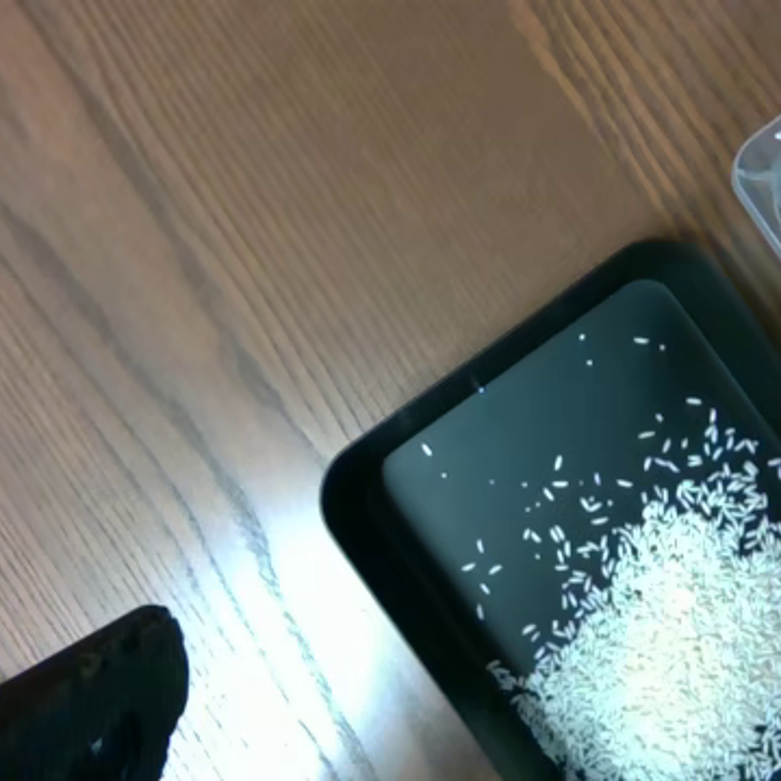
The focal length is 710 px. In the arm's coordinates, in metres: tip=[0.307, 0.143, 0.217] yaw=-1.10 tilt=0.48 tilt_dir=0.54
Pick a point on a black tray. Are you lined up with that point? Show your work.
Black tray: pixel (558, 393)
Spot straight below the gripper: (507, 479)
Gap right in the picture ≈ 0.023 m
Gap up in the picture ≈ 0.039 m
Picture right, in the arm's axes = (cos(yaw), sin(yaw)) = (cos(-1.10), sin(-1.10)) = (0.454, -0.891)
Picture up, in the arm's axes = (-sin(yaw), cos(yaw)) = (0.891, 0.454)
Move = gap right * picture right + gap up * picture up = 0.023 * (0.454, -0.891) + 0.039 * (0.891, 0.454) = (0.045, -0.003) m
New position = tip + move = (0.307, 0.143) + (0.045, -0.003) = (0.352, 0.140) m
Distance to move = sqrt(0.045^2 + (-0.003)^2) = 0.045 m
Lined up (within 0.02 m)? 0.045 >= 0.02, so no
